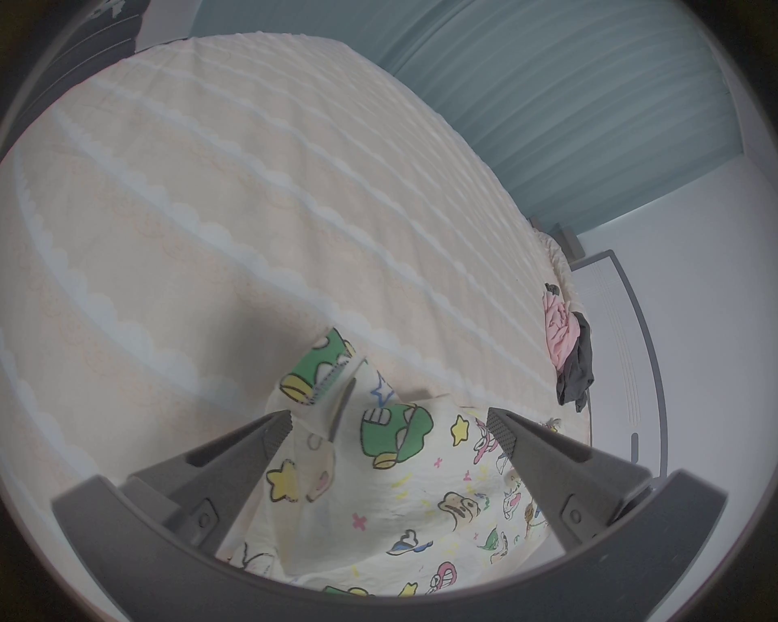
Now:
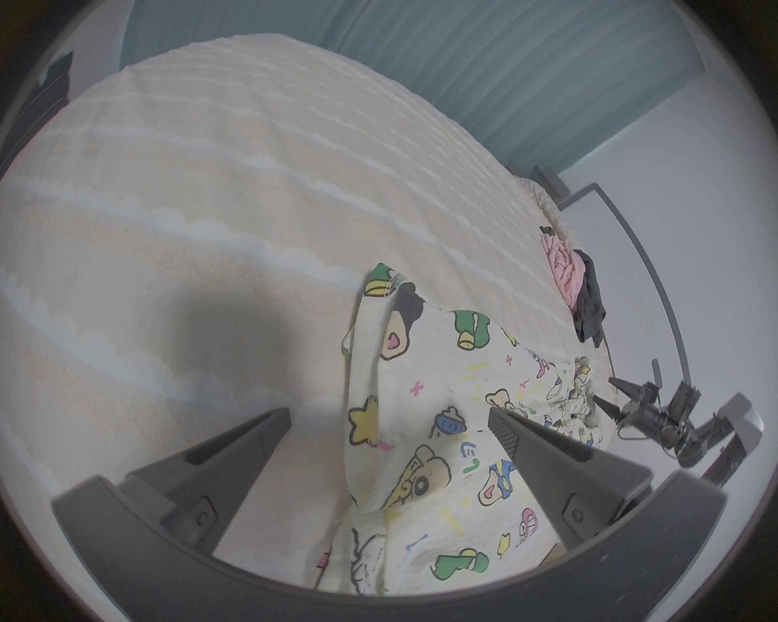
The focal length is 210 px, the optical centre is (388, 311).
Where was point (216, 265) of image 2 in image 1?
[214, 267]
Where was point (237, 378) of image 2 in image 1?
[206, 364]
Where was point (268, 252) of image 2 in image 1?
[259, 265]
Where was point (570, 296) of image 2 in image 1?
[558, 357]
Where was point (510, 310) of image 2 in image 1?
[483, 362]
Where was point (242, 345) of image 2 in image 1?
[217, 339]
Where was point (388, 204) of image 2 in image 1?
[385, 240]
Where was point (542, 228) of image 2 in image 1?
[547, 286]
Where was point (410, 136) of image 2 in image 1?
[433, 174]
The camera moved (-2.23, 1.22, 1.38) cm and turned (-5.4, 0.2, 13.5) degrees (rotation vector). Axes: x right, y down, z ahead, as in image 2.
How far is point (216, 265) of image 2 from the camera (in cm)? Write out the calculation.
Same point in image 1: (214, 267)
Lens distortion: too large to triangulate
Estimated depth ≈ 8.6 cm
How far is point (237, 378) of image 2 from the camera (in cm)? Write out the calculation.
Same point in image 1: (206, 364)
Lens distortion: too large to triangulate
Estimated depth ≈ 7.6 cm
